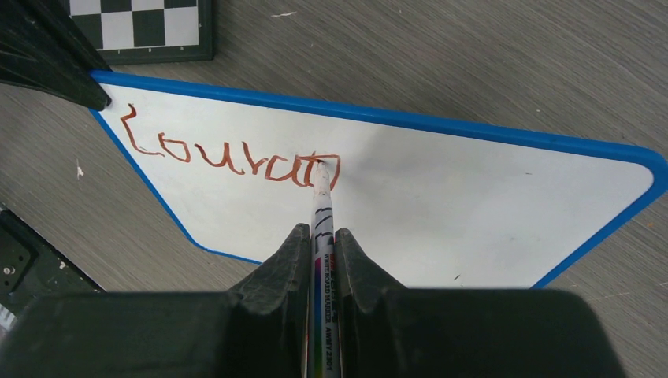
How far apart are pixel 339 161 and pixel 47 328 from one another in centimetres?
16.2

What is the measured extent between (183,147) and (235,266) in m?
0.192

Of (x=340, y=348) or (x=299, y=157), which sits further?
(x=299, y=157)

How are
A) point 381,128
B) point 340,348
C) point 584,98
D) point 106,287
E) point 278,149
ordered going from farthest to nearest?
point 106,287 → point 584,98 → point 278,149 → point 381,128 → point 340,348

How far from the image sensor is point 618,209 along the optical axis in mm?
160

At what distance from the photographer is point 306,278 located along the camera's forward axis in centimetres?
11.0

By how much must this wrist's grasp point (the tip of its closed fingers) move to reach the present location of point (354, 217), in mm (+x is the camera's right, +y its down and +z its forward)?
(20, -2, 79)

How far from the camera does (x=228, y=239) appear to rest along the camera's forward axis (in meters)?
0.313

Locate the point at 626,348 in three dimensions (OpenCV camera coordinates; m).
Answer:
(0.274, 0.143, 0.311)

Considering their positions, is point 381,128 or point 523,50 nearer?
point 381,128

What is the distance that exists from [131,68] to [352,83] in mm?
240

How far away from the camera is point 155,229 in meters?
0.382

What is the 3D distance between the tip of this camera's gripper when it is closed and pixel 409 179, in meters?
0.063

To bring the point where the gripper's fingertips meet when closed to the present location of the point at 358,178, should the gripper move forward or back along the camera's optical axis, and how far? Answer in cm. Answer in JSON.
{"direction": "forward", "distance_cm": 4.5}

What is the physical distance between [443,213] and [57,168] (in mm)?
436

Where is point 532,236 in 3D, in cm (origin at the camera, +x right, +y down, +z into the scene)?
(11.6, 2.5, 19.3)

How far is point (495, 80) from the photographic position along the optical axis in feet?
1.012

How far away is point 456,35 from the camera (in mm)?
310

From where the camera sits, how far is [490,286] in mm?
250

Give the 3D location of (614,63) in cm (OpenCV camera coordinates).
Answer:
(24.5, -11.2, 29.0)

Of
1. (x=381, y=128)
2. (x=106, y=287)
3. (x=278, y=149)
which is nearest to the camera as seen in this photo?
(x=381, y=128)

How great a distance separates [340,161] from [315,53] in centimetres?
19.0

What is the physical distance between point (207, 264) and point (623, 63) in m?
0.441

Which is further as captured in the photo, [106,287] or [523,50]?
[106,287]

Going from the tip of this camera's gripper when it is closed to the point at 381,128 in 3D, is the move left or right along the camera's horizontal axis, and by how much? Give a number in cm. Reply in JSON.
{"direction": "right", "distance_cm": 2.7}

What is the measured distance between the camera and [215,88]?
0.169 m

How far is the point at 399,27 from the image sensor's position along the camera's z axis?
31.8 cm
